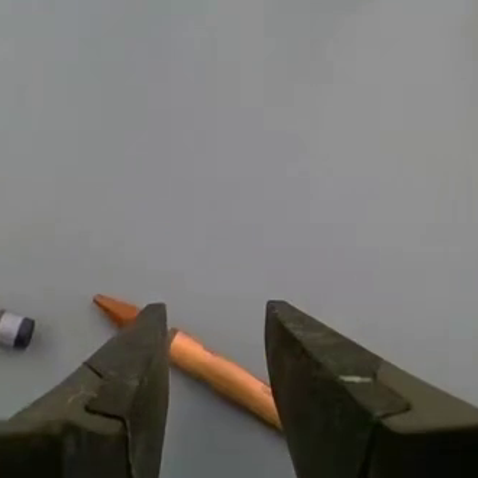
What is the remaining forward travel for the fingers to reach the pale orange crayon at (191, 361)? 1.4 cm.
